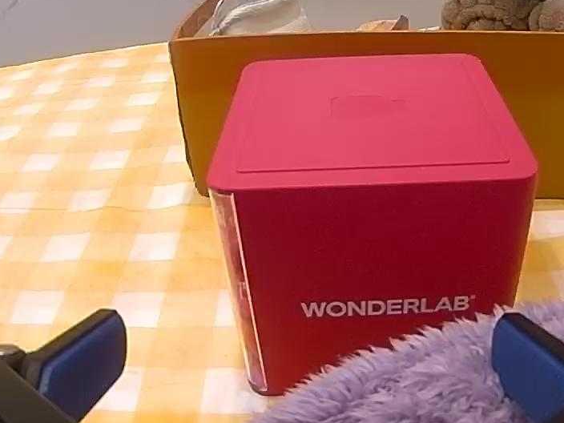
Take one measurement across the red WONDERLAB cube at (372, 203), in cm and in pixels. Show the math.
Physical size ≈ 11.8 cm
Endpoints: (220, 239), (536, 165)
Size in the image = √((536 − 220)² + (239 − 165)²) = 325 px
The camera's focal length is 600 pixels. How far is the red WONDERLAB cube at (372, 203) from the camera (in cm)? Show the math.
Distance = focal length × physical size / size in the image = 600 × 11.8 / 325 = 21.8 cm
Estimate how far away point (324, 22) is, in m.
0.54
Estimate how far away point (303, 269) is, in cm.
22.4
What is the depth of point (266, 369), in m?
0.25
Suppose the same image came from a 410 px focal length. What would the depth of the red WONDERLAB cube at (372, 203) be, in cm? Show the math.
Distance = focal length × physical size / size in the image = 410 × 11.8 / 325 = 14.9 cm
